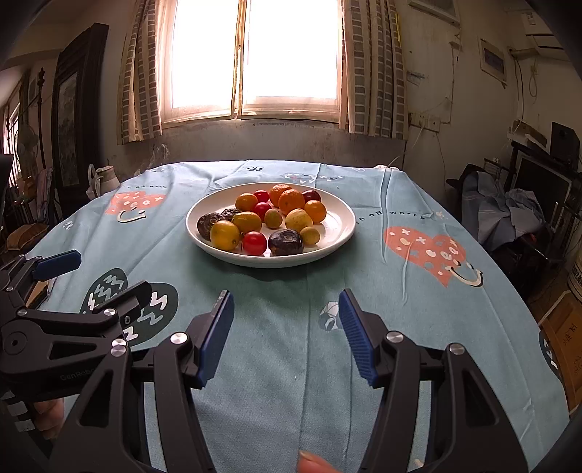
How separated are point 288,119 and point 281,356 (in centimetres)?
112.2

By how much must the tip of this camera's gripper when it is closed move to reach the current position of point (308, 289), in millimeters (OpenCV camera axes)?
(21, 20, 107)

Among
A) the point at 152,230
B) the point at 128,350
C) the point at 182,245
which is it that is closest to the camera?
the point at 128,350

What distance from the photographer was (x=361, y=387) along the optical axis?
0.449ft

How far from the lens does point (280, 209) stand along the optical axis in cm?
37.0

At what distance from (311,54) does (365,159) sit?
2.112ft

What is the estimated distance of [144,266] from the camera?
0.257 m

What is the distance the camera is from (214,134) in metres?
1.096

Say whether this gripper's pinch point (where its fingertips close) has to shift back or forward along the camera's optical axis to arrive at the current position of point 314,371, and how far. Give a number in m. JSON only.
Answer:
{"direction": "forward", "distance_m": 0.025}

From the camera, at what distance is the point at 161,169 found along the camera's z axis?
68.1 cm

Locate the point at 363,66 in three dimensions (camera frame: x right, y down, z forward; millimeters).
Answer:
(318, -722, 701)

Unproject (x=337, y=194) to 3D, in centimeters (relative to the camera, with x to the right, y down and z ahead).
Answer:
(9.9, -8.7, 43.9)

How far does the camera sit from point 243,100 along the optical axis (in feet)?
3.245

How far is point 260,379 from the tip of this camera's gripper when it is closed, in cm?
8.0

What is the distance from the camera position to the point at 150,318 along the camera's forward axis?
190 millimetres

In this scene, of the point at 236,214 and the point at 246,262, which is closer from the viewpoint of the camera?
the point at 246,262

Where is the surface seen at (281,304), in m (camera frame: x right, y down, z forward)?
(-0.007, 0.067, 0.219)

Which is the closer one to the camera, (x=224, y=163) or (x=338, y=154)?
(x=224, y=163)

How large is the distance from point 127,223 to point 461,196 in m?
1.257

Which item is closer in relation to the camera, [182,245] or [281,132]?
[182,245]

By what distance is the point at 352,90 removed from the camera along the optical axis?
2.487 ft

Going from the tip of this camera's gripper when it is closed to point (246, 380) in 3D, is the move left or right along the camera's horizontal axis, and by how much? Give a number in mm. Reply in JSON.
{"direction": "left", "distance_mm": 34}

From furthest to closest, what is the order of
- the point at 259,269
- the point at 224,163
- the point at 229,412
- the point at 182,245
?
the point at 224,163, the point at 182,245, the point at 259,269, the point at 229,412

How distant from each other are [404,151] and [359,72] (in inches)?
19.92

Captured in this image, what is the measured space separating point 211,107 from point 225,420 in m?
1.314

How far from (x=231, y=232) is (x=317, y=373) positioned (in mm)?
190

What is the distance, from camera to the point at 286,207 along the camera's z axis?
0.361m
